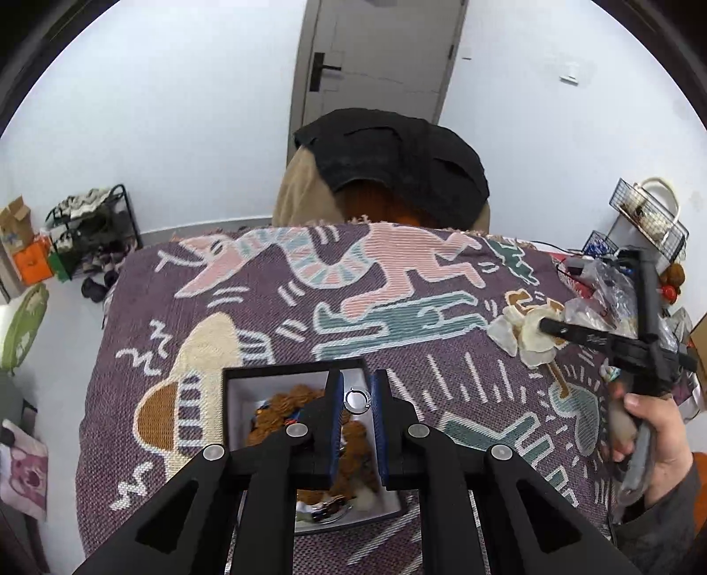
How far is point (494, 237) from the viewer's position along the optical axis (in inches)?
19.33

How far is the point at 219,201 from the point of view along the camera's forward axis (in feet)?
4.606

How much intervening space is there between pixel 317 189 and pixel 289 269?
0.247 metres

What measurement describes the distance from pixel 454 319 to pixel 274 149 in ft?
4.699

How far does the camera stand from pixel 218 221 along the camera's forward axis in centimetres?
150.0

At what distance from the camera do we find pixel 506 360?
289 millimetres

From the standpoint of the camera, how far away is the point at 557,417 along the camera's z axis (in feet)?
0.784

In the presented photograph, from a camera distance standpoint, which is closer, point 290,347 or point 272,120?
point 290,347

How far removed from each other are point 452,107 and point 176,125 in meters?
1.540

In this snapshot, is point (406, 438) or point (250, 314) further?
point (250, 314)

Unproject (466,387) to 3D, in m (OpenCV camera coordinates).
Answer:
(0.114, 0.082, 0.258)

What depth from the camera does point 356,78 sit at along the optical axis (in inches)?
41.89

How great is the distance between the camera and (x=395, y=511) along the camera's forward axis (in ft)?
0.422

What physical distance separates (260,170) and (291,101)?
445 millimetres

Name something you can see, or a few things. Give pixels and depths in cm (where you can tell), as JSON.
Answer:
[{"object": "silver ring", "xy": [356, 399]}, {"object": "black cloth", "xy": [397, 155], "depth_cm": 52.9}, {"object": "patterned purple blanket", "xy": [266, 282], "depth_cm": 31.3}, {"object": "black-rimmed white jewelry box", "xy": [273, 376], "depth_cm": 18.5}]

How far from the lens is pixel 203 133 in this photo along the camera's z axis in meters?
1.059

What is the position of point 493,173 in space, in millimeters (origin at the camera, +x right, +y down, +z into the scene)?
(655, -642, 1065)

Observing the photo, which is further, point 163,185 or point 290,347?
point 163,185
